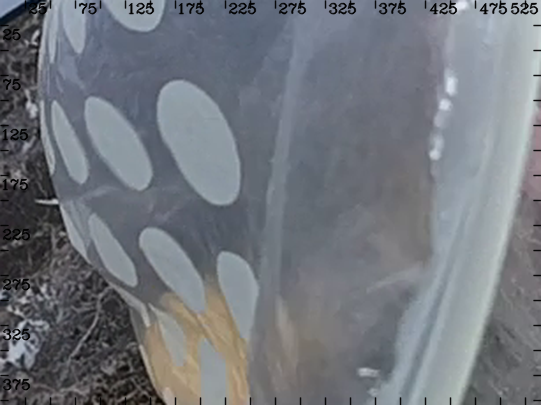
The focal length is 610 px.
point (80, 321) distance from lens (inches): 13.5
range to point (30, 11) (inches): 18.1
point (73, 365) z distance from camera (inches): 13.1
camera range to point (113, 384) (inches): 12.8
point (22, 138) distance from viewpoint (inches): 15.9
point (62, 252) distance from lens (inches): 14.3
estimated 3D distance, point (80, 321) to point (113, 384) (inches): 1.7
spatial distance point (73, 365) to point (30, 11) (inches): 11.5
